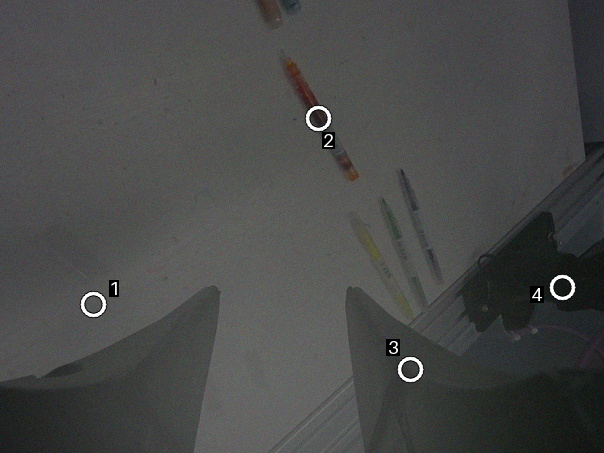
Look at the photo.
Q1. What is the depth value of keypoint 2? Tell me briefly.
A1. 30.4 cm, roughly.

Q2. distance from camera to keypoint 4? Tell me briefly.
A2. Depth: 40.0 cm.

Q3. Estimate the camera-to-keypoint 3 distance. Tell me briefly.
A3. Depth: 7.1 cm.

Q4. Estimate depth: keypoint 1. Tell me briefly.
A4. Approximately 23.9 cm.

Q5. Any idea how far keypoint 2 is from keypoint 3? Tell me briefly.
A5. Looks like 26.2 cm.

